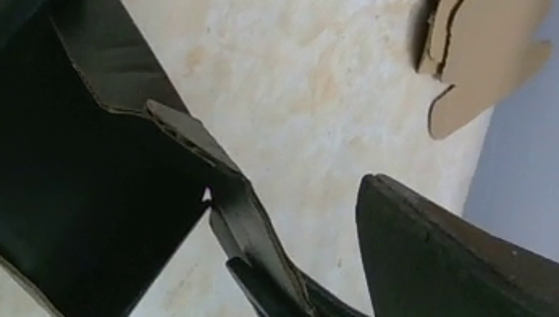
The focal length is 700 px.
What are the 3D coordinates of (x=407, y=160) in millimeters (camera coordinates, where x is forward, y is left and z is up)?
(590, -100, -1)

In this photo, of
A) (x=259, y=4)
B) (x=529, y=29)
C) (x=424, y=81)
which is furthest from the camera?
(x=529, y=29)

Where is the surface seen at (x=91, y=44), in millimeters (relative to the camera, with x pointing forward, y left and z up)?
(191, 53, 32)

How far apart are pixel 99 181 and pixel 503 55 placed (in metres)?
0.514

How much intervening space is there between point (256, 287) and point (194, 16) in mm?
129

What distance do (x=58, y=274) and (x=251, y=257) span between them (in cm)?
8.4

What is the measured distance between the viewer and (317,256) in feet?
1.621

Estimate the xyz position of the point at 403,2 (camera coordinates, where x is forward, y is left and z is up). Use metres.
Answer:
(0.485, -0.081, 0.106)

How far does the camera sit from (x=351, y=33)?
433 mm

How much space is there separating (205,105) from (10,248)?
0.120m

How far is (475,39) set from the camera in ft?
1.998

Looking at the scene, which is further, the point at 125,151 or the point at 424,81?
the point at 424,81

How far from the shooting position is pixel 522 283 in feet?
0.328

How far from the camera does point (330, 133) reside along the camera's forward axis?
1.485ft

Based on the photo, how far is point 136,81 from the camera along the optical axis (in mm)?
176

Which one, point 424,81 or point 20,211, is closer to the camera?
point 20,211

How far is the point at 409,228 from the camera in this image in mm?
122

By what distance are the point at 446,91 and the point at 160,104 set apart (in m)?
0.476

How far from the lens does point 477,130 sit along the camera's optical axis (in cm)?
73.3

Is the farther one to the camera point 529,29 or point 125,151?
point 529,29

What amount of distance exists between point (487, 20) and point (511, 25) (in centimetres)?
6.9

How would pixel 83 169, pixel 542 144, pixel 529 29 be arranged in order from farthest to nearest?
pixel 542 144 > pixel 529 29 > pixel 83 169

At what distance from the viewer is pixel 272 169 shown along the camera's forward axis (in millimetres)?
403
